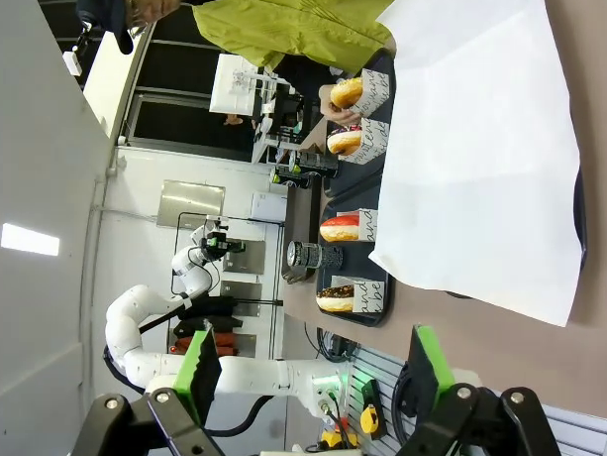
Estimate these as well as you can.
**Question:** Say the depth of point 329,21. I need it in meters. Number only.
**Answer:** 0.66

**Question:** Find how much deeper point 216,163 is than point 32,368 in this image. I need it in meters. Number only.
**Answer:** 2.10

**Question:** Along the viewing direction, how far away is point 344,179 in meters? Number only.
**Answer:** 0.79

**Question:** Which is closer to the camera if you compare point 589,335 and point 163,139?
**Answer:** point 589,335

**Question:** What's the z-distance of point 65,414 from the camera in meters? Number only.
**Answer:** 2.34

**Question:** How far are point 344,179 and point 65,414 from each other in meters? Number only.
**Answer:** 3.18

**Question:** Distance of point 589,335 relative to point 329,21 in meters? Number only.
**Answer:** 0.70

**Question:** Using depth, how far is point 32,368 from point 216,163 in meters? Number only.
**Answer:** 2.90

